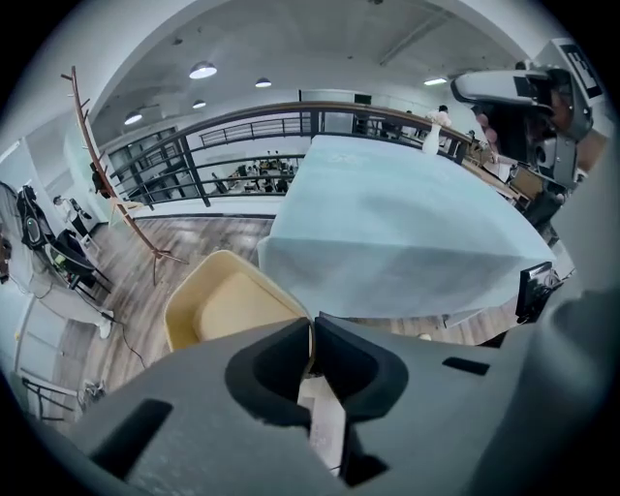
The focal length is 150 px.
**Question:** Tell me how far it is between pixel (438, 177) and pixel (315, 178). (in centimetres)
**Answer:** 40.6 cm

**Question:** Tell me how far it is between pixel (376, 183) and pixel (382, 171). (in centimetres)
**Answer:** 9.0 cm

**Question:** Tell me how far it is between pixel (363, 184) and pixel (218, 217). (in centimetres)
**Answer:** 164.4 cm

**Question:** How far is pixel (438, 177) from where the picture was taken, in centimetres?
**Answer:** 34.8 cm

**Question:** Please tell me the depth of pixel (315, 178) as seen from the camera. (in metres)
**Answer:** 0.297 m

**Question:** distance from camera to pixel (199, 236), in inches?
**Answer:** 49.8 in

